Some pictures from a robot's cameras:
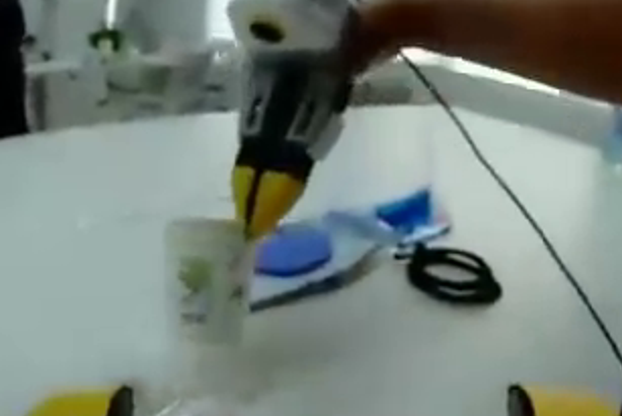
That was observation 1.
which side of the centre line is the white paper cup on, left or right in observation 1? left
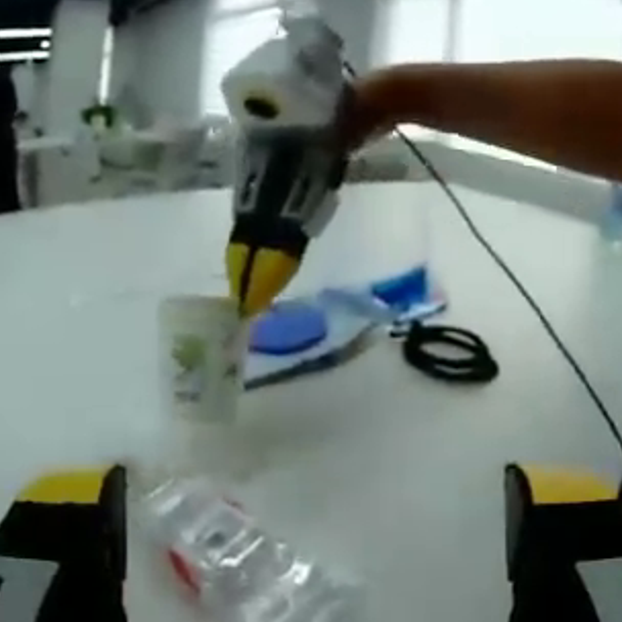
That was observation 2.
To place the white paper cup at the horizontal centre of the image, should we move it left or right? right
